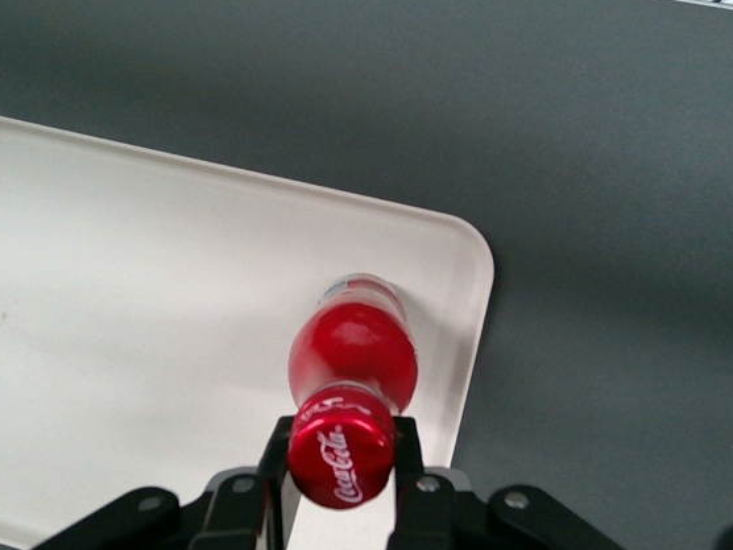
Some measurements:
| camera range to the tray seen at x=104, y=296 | 33.6 cm. |
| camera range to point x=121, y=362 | 33.4 cm. |
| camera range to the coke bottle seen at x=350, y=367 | 16.2 cm. |
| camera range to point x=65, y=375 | 33.7 cm. |
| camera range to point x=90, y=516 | 10.0 cm. |
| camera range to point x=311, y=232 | 32.6 cm. |
